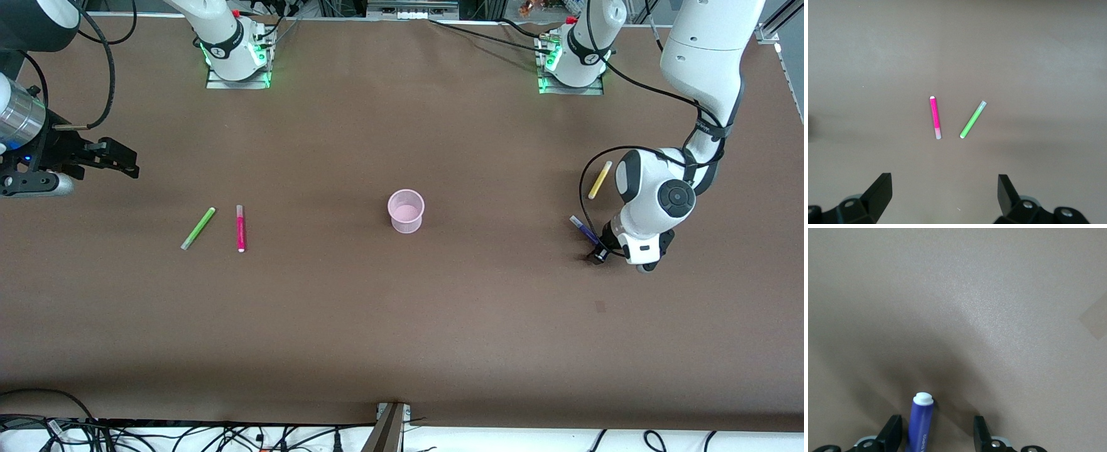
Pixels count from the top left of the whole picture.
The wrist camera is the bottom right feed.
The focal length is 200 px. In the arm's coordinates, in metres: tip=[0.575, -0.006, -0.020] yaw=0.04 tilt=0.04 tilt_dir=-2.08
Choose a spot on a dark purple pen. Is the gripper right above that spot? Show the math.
Dark purple pen: at (918, 435)
Where the gripper would land: (937, 425)
Error right in the picture ≈ -0.011 m
Error up in the picture ≈ 0.005 m, ignoring height (the point only appears below the landing spot because of the viewpoint)
Picture right, in the arm's axes = (cos(yaw), sin(yaw)) = (cos(0.04), sin(0.04)) = (0.999, 0.040)
Picture up, in the arm's axes = (-sin(yaw), cos(yaw)) = (-0.040, 0.999)
Move = error right × picture right + error up × picture up = -0.011 × (0.999, 0.040) + 0.005 × (-0.040, 0.999) = (-0.011, 0.005) m
Target = tip + move = (0.575, -0.006) + (-0.011, 0.005) = (0.564, -0.001) m
Distance to move = √((-0.011)² + 0.005²) = 0.012 m
Lined up (within 0.02 m)? 0.012 < 0.02, so yes
